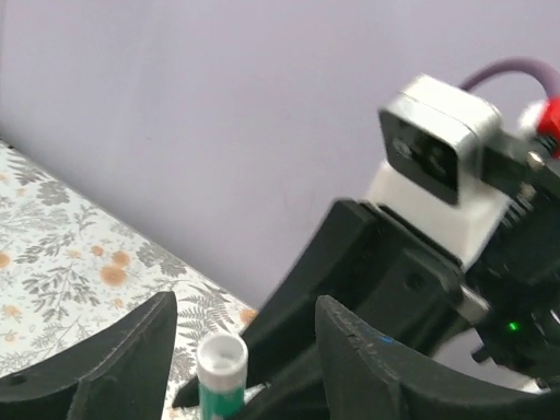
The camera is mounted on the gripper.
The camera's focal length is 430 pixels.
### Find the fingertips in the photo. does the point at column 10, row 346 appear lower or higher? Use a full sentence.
In the photo, the point at column 10, row 346 appears lower than the fingertips.

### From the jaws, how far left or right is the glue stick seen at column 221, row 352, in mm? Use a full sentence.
Taken left-right from the claw, the glue stick is located 9 mm left.

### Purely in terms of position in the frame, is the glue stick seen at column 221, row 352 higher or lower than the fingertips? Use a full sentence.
In the frame, the glue stick seen at column 221, row 352 appears lower than the fingertips.

